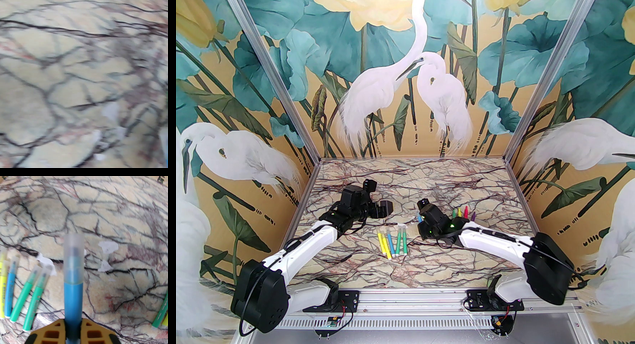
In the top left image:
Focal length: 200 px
(1) Give the depth of the point at (144,128) relative to the camera.
Solution: 0.329 m
(2) How far into the scene is the point at (82,45), counting from the camera?
Solution: 0.328 m
(3) Who is nearer to the camera, the point at (128,139) or the point at (108,24)?
Solution: The point at (128,139)
(4) Which of these is closer to the viewer: the point at (147,66) or the point at (16,65)?
Solution: The point at (16,65)
